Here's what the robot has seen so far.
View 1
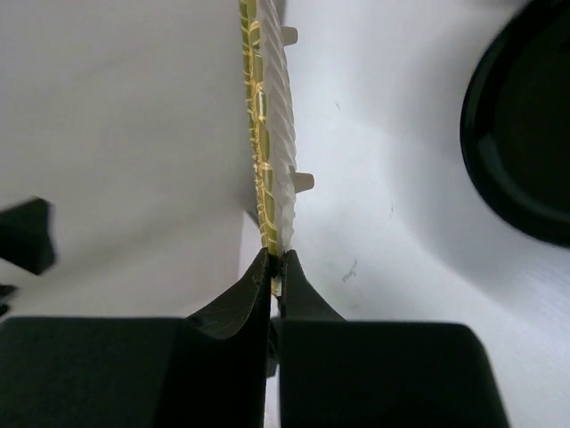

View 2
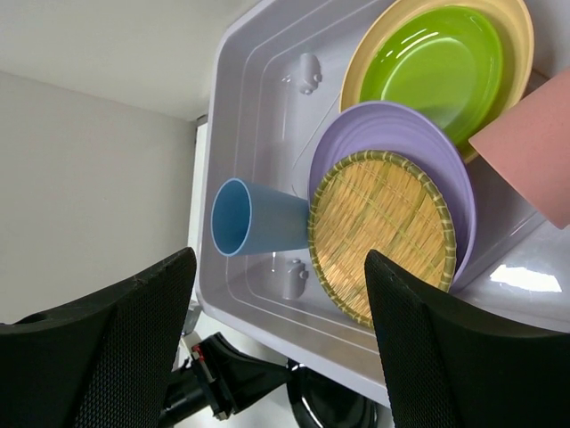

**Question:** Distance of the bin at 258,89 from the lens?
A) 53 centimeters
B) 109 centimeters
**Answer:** A) 53 centimeters

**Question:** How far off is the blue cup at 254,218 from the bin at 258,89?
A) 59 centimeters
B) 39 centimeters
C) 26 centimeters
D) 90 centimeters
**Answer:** C) 26 centimeters

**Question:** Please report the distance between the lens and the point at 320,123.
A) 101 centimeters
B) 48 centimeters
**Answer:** B) 48 centimeters

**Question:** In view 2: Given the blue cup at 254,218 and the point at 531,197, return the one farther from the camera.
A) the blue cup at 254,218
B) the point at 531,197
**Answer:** A) the blue cup at 254,218

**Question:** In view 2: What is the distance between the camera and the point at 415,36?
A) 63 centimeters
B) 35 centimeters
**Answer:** B) 35 centimeters

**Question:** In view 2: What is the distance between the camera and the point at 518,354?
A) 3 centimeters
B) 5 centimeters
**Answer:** B) 5 centimeters

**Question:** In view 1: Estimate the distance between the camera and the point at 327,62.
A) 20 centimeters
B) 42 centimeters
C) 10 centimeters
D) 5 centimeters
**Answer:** B) 42 centimeters

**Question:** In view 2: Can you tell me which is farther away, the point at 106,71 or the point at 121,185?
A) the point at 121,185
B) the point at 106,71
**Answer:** A) the point at 121,185

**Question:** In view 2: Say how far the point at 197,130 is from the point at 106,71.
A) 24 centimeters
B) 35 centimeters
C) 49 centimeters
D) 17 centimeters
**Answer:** A) 24 centimeters

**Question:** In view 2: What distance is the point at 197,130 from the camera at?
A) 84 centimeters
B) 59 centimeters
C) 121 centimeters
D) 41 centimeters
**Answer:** A) 84 centimeters

